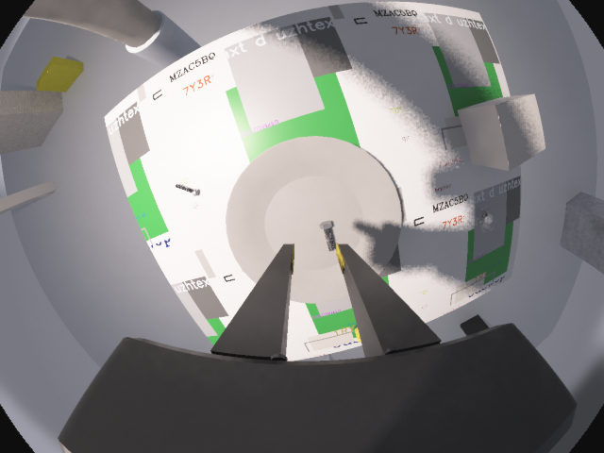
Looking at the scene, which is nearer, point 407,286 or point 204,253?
point 204,253

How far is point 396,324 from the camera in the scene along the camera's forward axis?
2.97 inches

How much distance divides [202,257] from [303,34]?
0.394 m

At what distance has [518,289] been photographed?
1.456 meters

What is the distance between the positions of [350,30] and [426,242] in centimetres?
36.9

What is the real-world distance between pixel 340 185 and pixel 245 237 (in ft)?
0.522

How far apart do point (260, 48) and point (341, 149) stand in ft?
0.641

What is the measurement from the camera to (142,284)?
137.3 centimetres

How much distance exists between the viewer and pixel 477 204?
0.315 m

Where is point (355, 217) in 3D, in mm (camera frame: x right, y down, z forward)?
(80, -13, 321)

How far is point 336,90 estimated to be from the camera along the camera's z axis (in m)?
0.261

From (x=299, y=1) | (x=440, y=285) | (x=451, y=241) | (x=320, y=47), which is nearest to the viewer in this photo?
(x=320, y=47)

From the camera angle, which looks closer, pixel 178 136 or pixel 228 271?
pixel 178 136

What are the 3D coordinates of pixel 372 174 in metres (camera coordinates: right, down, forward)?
(0.097, -0.072, 0.285)

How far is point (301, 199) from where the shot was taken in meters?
0.312

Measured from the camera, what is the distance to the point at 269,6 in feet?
2.504

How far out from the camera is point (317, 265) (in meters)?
0.349
